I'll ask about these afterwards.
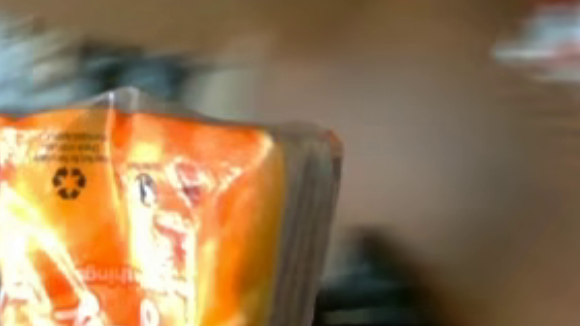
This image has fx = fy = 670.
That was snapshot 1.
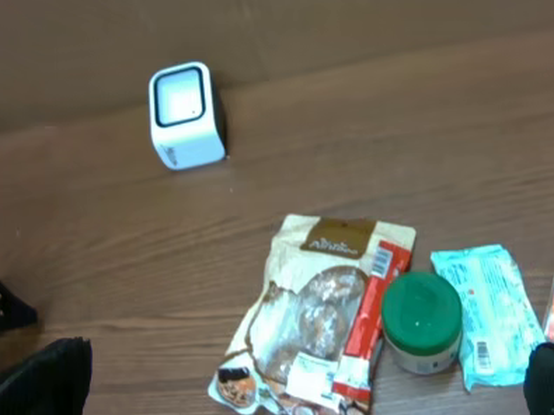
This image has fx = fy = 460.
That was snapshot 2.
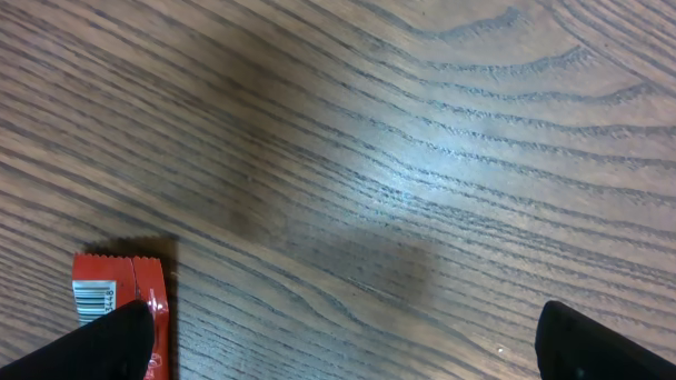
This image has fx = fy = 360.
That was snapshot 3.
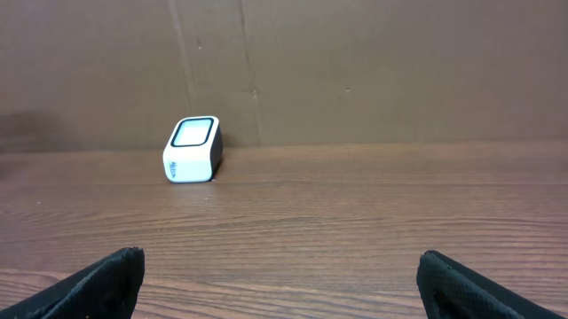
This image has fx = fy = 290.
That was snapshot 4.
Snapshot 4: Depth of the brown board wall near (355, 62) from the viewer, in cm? 54.2 cm or so.
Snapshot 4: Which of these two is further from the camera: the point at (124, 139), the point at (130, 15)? The point at (124, 139), I'd say.
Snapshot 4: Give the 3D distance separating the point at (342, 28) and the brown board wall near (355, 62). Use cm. It's about 6.5 cm.
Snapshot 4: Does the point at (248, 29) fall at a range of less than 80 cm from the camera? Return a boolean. true
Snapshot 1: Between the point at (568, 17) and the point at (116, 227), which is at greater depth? the point at (568, 17)
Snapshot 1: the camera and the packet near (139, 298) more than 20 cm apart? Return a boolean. false
